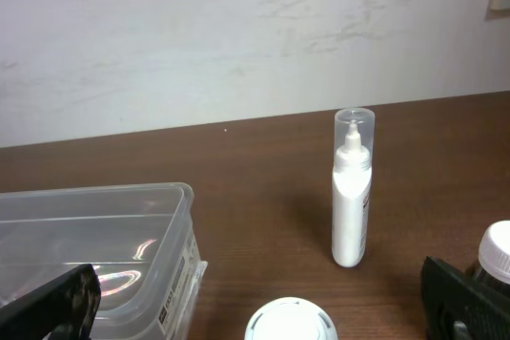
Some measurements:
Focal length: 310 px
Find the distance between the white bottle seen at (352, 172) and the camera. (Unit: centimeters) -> Close to 24.7 centimeters.
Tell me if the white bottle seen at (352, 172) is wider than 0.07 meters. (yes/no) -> No
